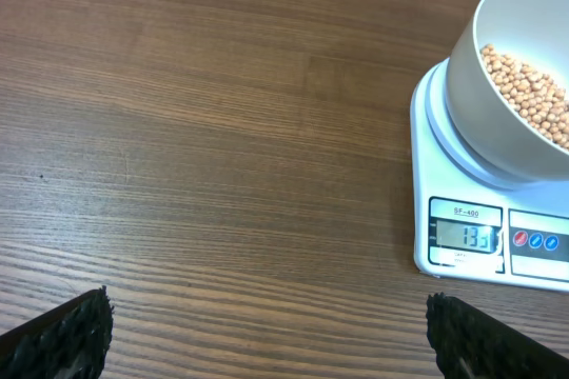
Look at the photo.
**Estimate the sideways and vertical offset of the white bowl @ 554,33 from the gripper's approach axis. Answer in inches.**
It's 9.6 in to the right and 2.6 in up in the gripper's frame.

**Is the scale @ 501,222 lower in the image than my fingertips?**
No.

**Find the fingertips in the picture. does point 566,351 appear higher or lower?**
In the picture, point 566,351 appears lower than the fingertips.

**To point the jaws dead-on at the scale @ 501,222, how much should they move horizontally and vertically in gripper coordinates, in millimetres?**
In gripper coordinates, pointing the fingers straight at the scale @ 501,222 calls for a shift of 186 mm to the right and 77 mm down.

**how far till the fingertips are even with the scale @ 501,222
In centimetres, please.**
17.2 cm or so.

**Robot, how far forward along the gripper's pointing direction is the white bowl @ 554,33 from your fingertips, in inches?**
10.2 in.

